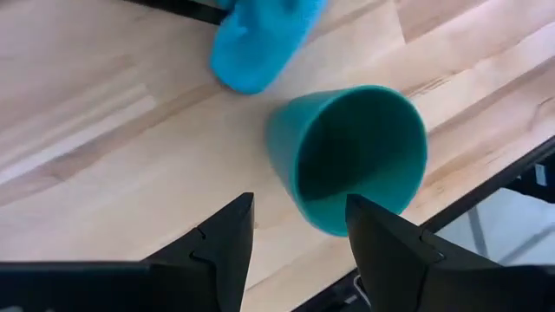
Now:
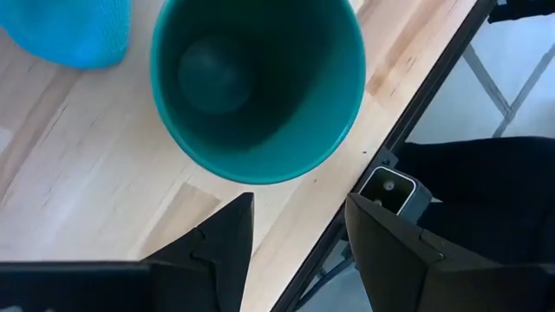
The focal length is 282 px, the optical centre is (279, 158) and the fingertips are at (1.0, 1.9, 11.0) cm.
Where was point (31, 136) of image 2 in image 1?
[168, 112]
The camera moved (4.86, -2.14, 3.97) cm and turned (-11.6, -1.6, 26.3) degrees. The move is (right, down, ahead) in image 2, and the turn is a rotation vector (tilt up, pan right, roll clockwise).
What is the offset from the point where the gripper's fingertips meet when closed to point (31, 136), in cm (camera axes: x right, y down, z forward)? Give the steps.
Match in image 1: (168, 112)
Lens distortion: small
With the camera's turn undone = (168, 112) rotated by (11.6, 1.6, -26.3) degrees = (151, 109)
Shift in x = 151 - 31 = 120 px
Pixels from centre = 151 - 279 = -128 px
Depth = (focal length * move right - pixels from centre * move ahead) / shift = (282 * 4.86 - (-128) * 3.97) / 120 = (1370.52 - (-508.16)) / 120 = 1878.68 / 120 = 15.7 cm
Right of the camera ~ -14.0 cm
Down from the camera ~ -1.2 cm
From the fingertips = (right, down, depth) - fingertips = (-14.0, -1.2, 15.7) - (1.0, 1.9, 11.0) = (-15.0, -3.1, 4.7) cm
Between the fingers? no
